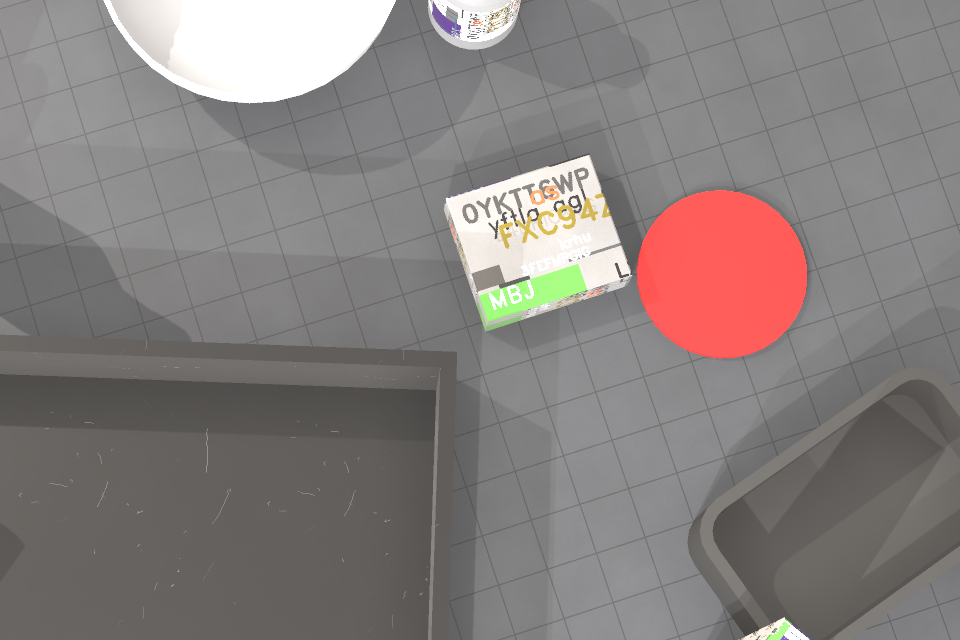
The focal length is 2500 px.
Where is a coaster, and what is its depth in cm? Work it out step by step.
Location: (721, 274)
Edge pixels: (661, 214), (781, 334)
Apparent span = √((781 - 661)² + (334 - 214)²) = 170 px
Real span ≈ 9.6 cm
Distance = focal length × real span / apparent span = 2500 × 9.6 / 170 = 141.2 cm
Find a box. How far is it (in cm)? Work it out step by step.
Location: (537, 242)
Edge pixels: (463, 265), (611, 217)
Apparent span = √((611 - 463)² + (265 - 217)²) = 156 px
Real span ≈ 8.7 cm
Distance = focal length × real span / apparent span = 2500 × 8.7 / 156 = 139.4 cm
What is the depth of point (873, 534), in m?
1.40
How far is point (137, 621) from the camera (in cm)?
136.7
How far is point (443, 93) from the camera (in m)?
1.44
